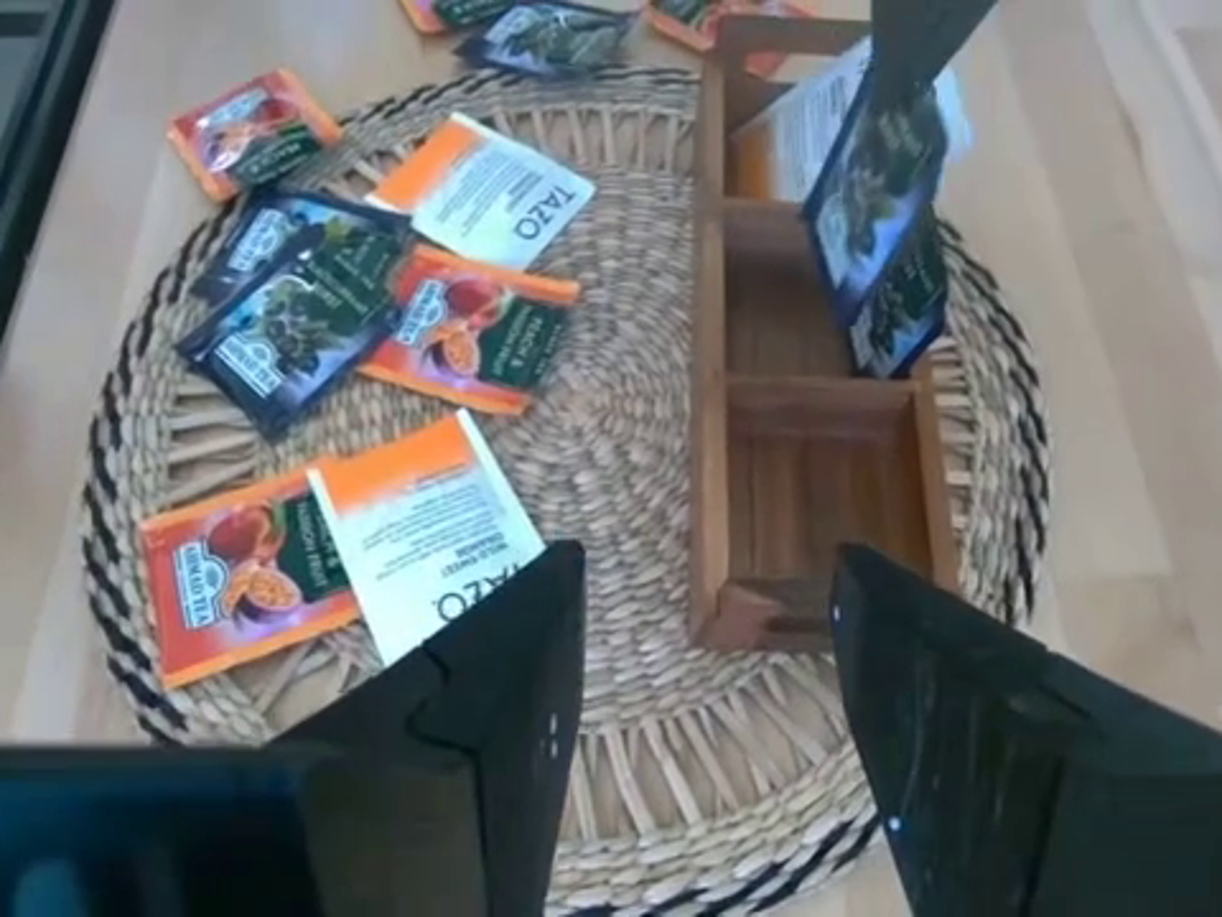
Would you say the orange peach-and-passion-fruit tea sachet located at <245, 571> is wider than 1.8 inches?
A: No B: Yes
Answer: B
